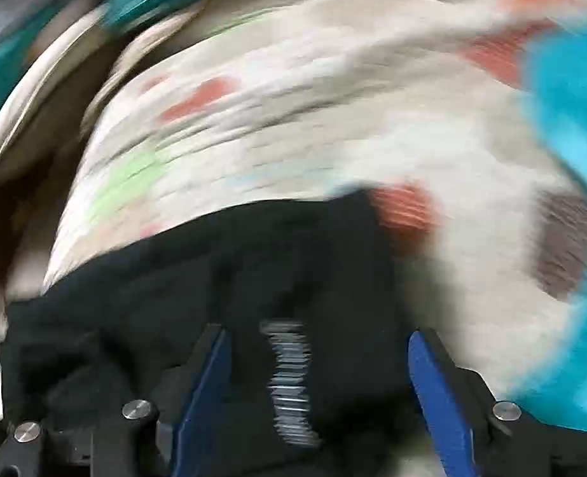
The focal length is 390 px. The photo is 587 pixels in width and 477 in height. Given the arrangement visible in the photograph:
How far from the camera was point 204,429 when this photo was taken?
0.081 meters

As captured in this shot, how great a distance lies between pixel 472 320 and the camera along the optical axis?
0.175 metres

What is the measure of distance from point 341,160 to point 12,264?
1291 mm

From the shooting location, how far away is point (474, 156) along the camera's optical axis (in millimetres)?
222

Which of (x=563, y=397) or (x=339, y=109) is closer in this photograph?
(x=563, y=397)

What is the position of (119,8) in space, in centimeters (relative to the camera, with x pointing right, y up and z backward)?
(-28.2, 35.7, -49.8)

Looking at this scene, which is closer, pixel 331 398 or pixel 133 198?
pixel 331 398

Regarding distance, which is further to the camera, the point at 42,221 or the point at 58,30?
the point at 42,221

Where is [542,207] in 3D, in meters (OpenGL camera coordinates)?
(0.138, 0.017, -0.187)

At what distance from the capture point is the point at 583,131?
5.85 inches

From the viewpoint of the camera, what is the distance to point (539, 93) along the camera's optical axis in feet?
0.620

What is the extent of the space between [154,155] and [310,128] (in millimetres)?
158

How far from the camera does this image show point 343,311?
168 mm

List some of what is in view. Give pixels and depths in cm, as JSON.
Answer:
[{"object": "pants", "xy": [259, 289], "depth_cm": 18.7}]

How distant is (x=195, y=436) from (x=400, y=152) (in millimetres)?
219

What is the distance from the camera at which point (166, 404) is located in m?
0.076

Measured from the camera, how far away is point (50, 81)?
0.496m

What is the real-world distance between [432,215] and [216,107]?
227 millimetres
